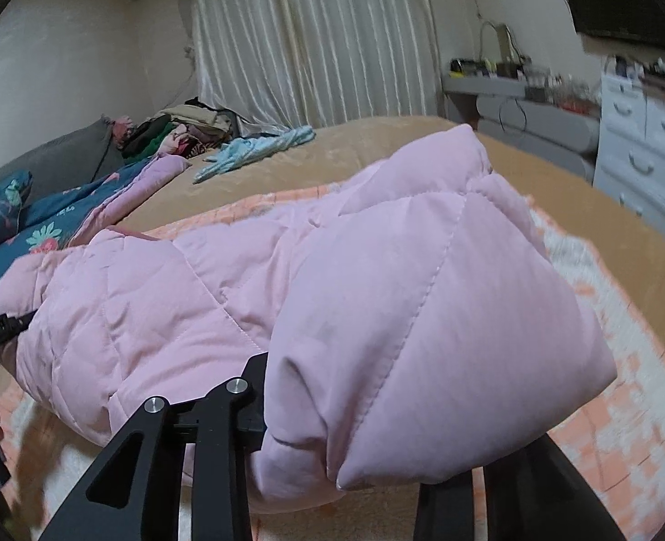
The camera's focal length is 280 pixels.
more remote of the pale blue garment and the surface at (172,77):
The surface at (172,77)
the surface at (265,117) distance from viewpoint:
227 cm
camera depth of the surface at (403,261):
6 cm
